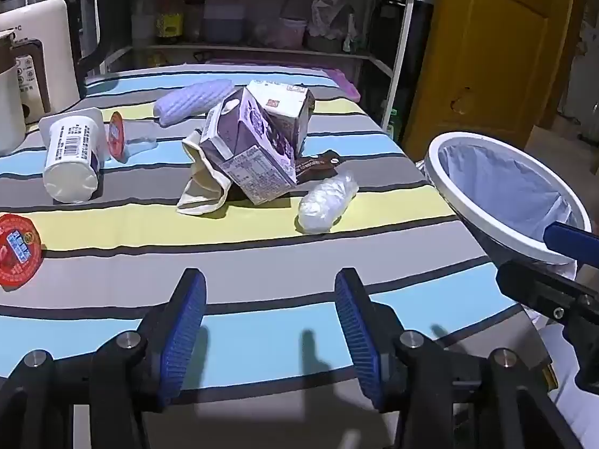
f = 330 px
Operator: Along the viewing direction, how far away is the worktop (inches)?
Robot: The worktop is at a depth of 6.6 in.
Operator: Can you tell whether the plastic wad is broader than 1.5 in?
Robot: No
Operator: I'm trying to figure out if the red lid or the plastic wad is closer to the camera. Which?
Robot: Between the red lid and the plastic wad, the lens is nearest to the red lid.
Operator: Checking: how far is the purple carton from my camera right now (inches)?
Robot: The scene depth at the purple carton is 8.2 in.
